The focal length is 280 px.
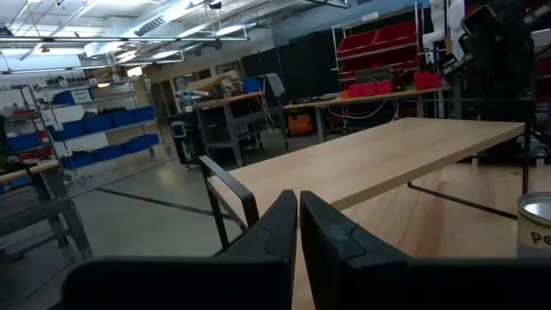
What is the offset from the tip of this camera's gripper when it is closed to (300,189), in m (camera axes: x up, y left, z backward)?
(-0.015, -0.014, -0.188)

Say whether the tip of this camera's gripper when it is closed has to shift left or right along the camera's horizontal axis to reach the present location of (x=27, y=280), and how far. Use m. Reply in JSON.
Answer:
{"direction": "left", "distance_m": 1.836}

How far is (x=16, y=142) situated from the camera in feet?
12.464

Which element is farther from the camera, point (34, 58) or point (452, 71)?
point (34, 58)

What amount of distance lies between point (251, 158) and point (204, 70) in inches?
83.08

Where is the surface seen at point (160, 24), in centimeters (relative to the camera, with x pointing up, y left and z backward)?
(217.0, 190.7, -451.4)

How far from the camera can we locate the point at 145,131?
5.124 metres

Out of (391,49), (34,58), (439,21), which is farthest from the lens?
(34,58)

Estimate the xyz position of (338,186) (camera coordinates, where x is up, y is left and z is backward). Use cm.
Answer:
(-2.9, -6.2, -28.3)

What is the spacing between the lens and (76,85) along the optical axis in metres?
4.378

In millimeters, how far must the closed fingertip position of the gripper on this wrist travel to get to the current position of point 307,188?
188

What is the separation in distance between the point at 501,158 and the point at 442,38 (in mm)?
1979

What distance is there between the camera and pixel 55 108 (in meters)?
4.180

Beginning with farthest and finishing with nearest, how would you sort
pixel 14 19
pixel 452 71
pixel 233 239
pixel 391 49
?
1. pixel 14 19
2. pixel 391 49
3. pixel 452 71
4. pixel 233 239

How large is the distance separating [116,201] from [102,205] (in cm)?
17.7

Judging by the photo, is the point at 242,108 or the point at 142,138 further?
the point at 142,138

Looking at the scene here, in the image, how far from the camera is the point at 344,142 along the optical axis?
0.442 metres

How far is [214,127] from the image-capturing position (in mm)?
3857

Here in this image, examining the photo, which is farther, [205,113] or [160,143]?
[160,143]

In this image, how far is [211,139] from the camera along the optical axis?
12.909 feet

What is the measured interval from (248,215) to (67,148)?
208.07 inches

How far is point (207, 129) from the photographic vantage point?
3895 millimetres

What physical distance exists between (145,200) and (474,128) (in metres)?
3.634

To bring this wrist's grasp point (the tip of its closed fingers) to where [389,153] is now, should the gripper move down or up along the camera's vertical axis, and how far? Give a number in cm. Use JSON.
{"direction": "up", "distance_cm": 2.4}

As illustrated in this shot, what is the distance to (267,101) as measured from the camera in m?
3.727

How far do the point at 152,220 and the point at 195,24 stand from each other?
3.632 meters

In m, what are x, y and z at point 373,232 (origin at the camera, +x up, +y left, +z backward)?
(-0.122, -0.155, -0.450)
